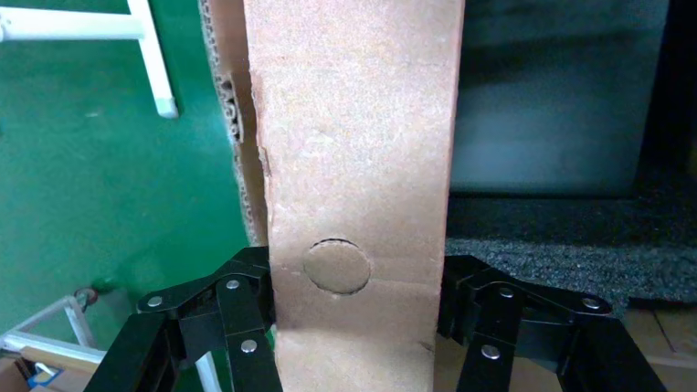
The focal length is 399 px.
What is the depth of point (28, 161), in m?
1.336
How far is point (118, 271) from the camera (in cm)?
147.3
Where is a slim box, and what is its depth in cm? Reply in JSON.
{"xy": [353, 137], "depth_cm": 11.4}
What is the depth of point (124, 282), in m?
1.492
